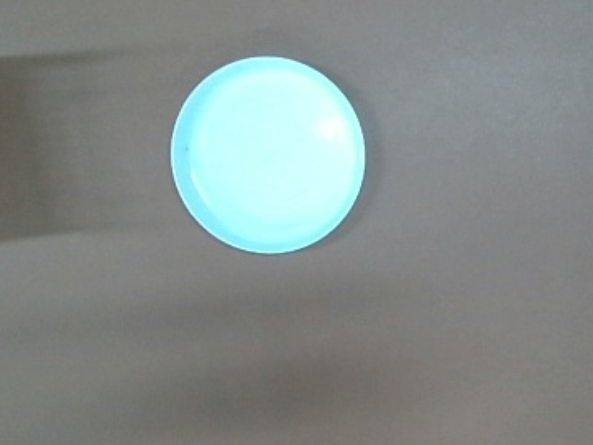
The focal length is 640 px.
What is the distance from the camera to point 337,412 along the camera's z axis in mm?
642

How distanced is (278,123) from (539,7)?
0.270 meters

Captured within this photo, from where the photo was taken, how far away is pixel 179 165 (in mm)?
638

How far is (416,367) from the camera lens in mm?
626

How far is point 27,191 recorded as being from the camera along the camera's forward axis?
672 mm

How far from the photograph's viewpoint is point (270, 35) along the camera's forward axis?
624 mm

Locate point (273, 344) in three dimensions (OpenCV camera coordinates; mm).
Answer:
(-22, 123, 647)

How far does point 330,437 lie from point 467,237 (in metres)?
0.249

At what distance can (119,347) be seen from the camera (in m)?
0.671

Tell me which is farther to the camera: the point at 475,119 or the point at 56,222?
the point at 56,222

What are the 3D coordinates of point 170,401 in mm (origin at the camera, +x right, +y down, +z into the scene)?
(-129, 185, 668)

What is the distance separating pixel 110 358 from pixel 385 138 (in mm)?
357

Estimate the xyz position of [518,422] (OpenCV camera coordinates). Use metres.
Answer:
(0.225, 0.204, 0.613)

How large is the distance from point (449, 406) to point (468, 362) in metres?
0.051

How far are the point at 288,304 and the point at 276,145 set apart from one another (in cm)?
15.7

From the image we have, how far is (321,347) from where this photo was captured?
0.639 meters

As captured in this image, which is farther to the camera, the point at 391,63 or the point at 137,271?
the point at 137,271

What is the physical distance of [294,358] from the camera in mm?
644

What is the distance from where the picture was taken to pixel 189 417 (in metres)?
0.666

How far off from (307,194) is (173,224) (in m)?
0.138
